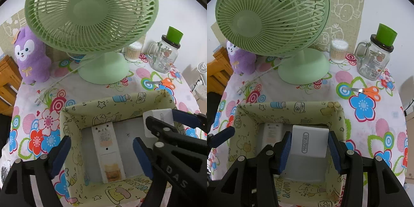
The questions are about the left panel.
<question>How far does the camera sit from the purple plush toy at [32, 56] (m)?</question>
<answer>0.211 meters</answer>
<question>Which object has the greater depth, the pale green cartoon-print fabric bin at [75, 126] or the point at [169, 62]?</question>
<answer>The point at [169, 62]</answer>
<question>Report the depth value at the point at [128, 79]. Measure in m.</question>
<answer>0.295 meters</answer>
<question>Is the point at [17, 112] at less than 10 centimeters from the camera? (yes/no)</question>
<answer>No</answer>
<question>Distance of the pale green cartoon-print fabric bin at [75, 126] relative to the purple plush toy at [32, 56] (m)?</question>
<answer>0.253 meters</answer>
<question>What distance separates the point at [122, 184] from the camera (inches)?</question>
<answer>4.9 inches</answer>
